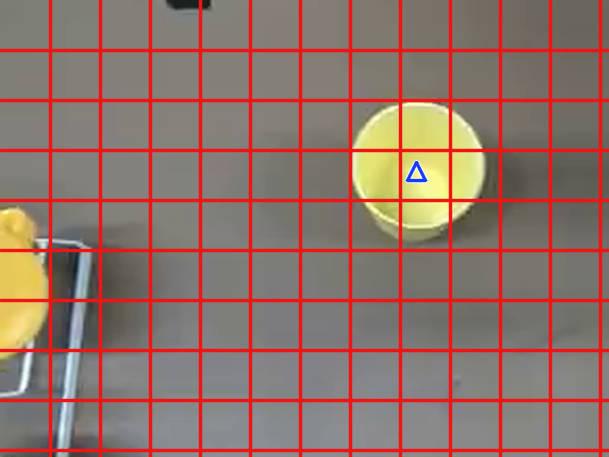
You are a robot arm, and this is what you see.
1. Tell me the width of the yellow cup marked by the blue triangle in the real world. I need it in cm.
Probably around 7.5 cm.
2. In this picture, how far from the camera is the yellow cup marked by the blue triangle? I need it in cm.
The depth is 48.1 cm.
